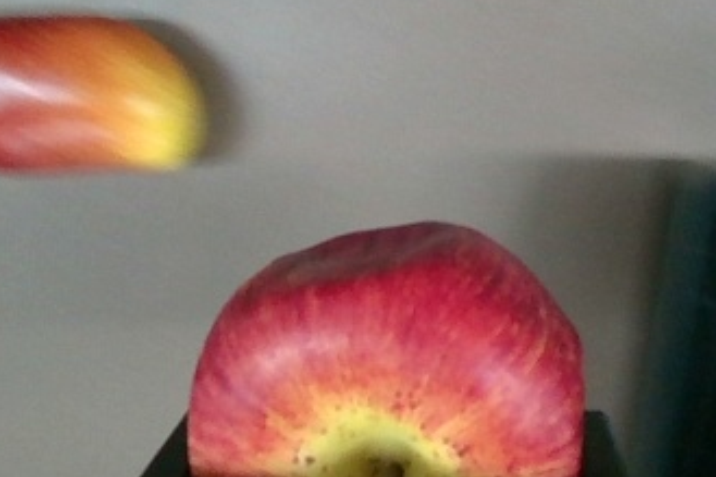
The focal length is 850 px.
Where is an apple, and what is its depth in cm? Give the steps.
Pixel: (388, 399)
Endpoints: (190, 443), (579, 443)
Size in pixels = 579 - 190 = 389 px
True size: about 6.2 cm
Depth = focal length * true size / size in pixels = 850 * 6.2 / 389 = 13.5 cm
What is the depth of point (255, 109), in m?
0.355
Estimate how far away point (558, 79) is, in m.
0.339
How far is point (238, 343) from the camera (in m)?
0.132
